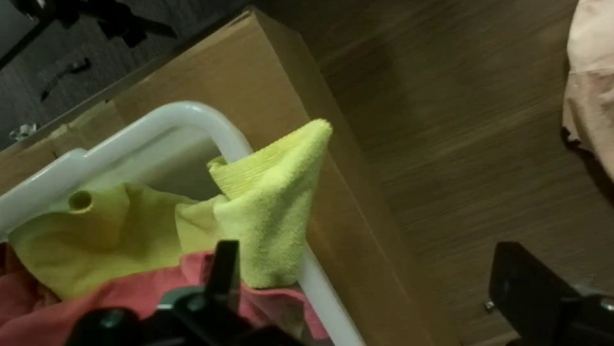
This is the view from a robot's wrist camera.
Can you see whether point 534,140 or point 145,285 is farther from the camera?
point 534,140
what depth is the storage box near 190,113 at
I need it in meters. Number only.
0.266
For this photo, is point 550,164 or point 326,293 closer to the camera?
point 326,293
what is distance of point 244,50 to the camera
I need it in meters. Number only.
0.352
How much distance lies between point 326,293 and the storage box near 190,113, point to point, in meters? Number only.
0.132
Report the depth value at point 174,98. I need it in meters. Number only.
0.367
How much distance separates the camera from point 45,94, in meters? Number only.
1.481
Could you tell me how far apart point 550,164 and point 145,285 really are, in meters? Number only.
0.492
